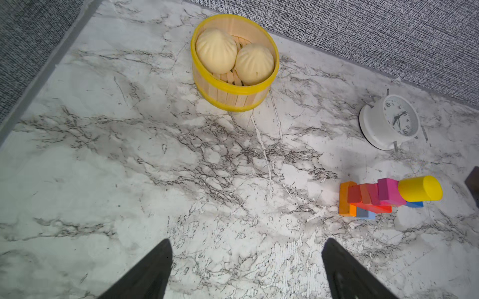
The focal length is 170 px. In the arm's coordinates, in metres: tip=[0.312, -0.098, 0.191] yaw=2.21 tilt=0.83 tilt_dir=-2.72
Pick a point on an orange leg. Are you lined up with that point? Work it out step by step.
Orange leg: pixel (343, 198)
Going straight down, the gripper lands at: (217, 229)
Offset right in the picture ≈ 0.233 m
Offset up in the picture ≈ 0.046 m
Picture right, in the arm's axes = (cos(yaw), sin(yaw)) = (cos(2.21), sin(2.21)) = (-0.597, 0.803)
Picture up, in the arm's axes = (-sin(yaw), cos(yaw)) = (-0.803, -0.597)
Move = offset right × picture right + offset up × picture up = 0.233 × (-0.597, 0.803) + 0.046 × (-0.803, -0.597) = (-0.176, 0.160) m
Goal = tip + move = (0.312, -0.098) + (-0.176, 0.160) = (0.136, 0.062) m
Length of the move = √((-0.176)² + 0.160²) = 0.238 m
Lined up (within 0.02 m)? 0.238 ≥ 0.02, so no
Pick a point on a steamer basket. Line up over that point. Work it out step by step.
Steamer basket: pixel (233, 95)
Going straight down, the gripper lands at: (217, 229)
Offset right in the picture ≈ 0.015 m
Offset up in the picture ≈ 0.202 m
Picture right, in the arm's axes = (cos(yaw), sin(yaw)) = (cos(2.21), sin(2.21)) = (-0.597, 0.803)
Picture up, in the arm's axes = (-sin(yaw), cos(yaw)) = (-0.803, -0.597)
Move = offset right × picture right + offset up × picture up = 0.015 × (-0.597, 0.803) + 0.202 × (-0.803, -0.597) = (-0.171, -0.109) m
Goal = tip + move = (0.312, -0.098) + (-0.171, -0.109) = (0.141, -0.207) m
Length of the move = √((-0.171)² + (-0.109)²) = 0.203 m
Lined up to begin with (within 0.02 m)? 0.203 ≥ 0.02, so no
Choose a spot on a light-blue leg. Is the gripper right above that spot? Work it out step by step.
Light-blue leg: pixel (365, 213)
Going straight down, the gripper lands at: (217, 229)
Offset right in the picture ≈ 0.263 m
Offset up in the picture ≈ 0.020 m
Picture right, in the arm's axes = (cos(yaw), sin(yaw)) = (cos(2.21), sin(2.21)) = (-0.597, 0.803)
Picture up, in the arm's axes = (-sin(yaw), cos(yaw)) = (-0.803, -0.597)
Move = offset right × picture right + offset up × picture up = 0.263 × (-0.597, 0.803) + 0.020 × (-0.803, -0.597) = (-0.173, 0.199) m
Goal = tip + move = (0.312, -0.098) + (-0.173, 0.199) = (0.139, 0.101) m
Length of the move = √((-0.173)² + 0.199²) = 0.264 m
Lined up (within 0.02 m)? 0.264 ≥ 0.02, so no
